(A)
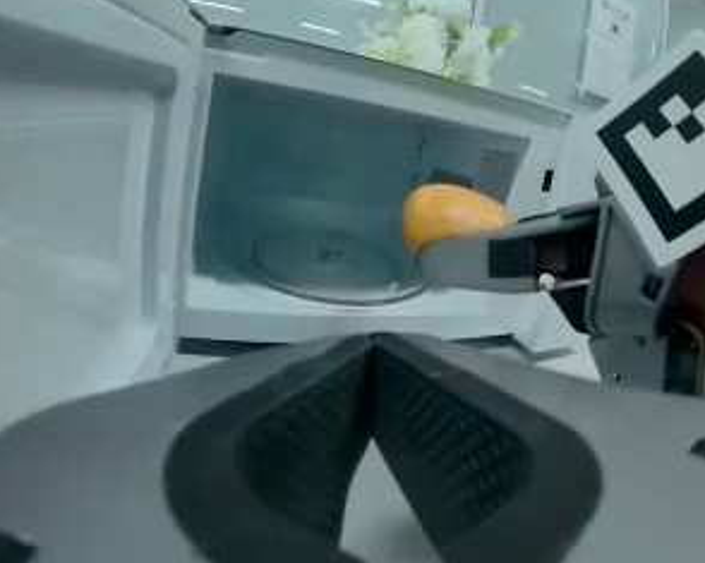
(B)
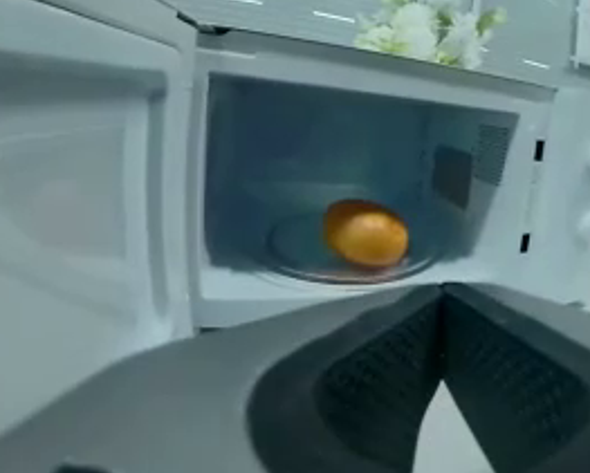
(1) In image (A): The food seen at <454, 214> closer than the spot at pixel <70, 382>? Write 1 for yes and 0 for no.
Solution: 0
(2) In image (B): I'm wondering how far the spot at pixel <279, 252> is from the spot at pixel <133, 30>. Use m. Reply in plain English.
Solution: roughly 0.269 m
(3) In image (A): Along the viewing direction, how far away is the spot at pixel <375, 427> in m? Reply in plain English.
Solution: Roughly 0.118 m from the viewpoint.
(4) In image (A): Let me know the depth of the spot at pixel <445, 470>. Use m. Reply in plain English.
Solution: Approximately 0.091 m.
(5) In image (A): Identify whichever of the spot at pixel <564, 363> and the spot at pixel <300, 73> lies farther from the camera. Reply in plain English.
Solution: It would be the spot at pixel <564, 363>.
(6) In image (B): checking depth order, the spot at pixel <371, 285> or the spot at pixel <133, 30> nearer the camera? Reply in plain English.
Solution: The nearer one is the spot at pixel <133, 30>.
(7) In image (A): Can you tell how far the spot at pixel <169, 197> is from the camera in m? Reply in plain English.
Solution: That's 0.201 m.
